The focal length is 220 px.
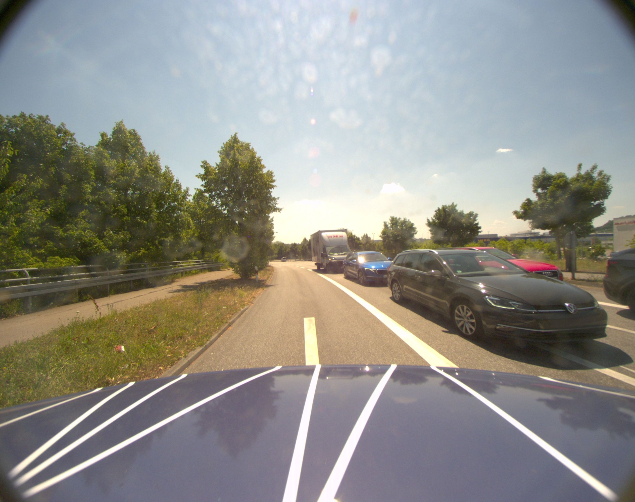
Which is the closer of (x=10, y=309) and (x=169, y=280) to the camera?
(x=10, y=309)

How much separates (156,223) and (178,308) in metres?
6.67

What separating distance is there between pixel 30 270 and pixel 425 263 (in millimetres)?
10997

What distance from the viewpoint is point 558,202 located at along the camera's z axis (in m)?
18.1

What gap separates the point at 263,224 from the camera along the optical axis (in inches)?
559

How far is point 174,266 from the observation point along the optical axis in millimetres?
17417

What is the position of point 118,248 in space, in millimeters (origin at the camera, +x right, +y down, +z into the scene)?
(-8107, -202, 9033)

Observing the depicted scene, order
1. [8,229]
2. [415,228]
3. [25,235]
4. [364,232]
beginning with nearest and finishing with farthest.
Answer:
1. [25,235]
2. [8,229]
3. [415,228]
4. [364,232]

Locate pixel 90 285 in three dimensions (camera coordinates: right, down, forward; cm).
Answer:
(-814, 115, 796)

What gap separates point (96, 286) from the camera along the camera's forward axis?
8198mm

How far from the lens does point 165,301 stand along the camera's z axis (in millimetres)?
7953

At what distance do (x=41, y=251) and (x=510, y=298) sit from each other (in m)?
14.4

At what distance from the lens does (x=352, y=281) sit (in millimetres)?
11873

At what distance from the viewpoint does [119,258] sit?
9.37m

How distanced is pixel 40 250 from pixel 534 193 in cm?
3171

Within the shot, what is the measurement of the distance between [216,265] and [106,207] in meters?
14.6

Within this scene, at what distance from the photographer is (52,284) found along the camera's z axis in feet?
23.3

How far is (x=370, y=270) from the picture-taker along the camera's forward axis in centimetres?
935

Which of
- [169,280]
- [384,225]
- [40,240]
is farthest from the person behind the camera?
[384,225]

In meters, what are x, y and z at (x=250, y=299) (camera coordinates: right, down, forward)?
(-2.46, 1.65, 8.02)

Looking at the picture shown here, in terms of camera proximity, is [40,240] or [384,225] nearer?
[40,240]

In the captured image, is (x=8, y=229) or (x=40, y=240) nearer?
(x=8, y=229)

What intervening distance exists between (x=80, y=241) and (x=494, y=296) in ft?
39.0
